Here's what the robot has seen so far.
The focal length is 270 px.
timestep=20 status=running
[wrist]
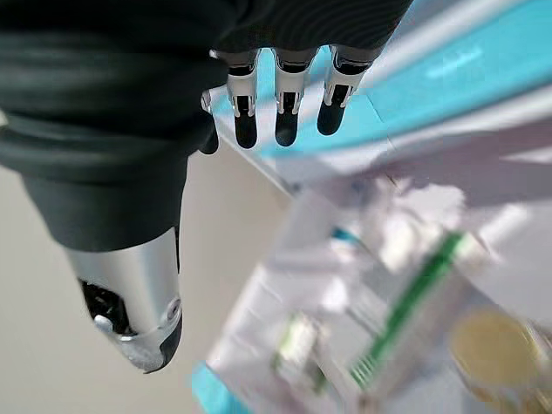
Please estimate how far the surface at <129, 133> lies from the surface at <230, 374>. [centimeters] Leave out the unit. 28.1
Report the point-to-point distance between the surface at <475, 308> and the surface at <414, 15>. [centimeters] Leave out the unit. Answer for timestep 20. 20.1
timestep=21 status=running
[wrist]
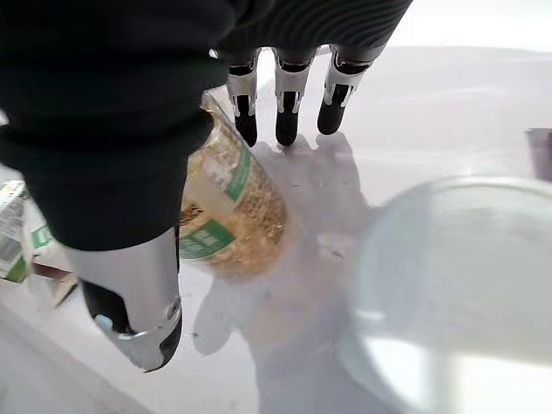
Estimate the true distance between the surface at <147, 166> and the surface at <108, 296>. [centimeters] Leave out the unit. 3.4
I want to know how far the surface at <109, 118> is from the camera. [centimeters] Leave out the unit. 4.4
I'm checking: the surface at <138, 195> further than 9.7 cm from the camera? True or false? False.
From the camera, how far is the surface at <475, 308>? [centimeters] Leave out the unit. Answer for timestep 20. 20.4
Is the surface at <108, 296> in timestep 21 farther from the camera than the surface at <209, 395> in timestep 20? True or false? False.
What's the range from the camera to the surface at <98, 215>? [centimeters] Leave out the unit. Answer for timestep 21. 5.1
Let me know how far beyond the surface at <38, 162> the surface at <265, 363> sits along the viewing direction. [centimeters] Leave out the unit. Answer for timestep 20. 23.5
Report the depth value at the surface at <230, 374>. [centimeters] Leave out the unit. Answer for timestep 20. 26.5
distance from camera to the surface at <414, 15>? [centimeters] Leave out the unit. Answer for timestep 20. 13.6
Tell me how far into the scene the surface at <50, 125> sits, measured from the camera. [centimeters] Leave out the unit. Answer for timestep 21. 4.3
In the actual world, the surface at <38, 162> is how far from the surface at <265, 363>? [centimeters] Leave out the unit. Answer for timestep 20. 29.2
